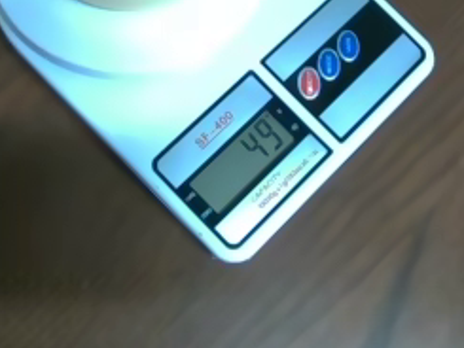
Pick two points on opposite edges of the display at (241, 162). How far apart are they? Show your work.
Actual size ≈ 5.1 cm
Edge pixels: (204, 200), (280, 123)
Apparent size = √((280 - 204)² + (200 - 123)²) = 108 px
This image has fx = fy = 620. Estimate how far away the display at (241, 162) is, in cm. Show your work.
Distance from the camera = focal length × actual size / apparent size = 620 × 5.1 / 108 = 29.3 cm
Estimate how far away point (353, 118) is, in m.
0.295
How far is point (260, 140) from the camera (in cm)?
28.8
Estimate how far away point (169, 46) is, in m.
0.282
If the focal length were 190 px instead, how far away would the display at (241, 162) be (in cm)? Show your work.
Distance from the camera = focal length × actual size / apparent size = 190 × 5.1 / 108 = 9.0 cm
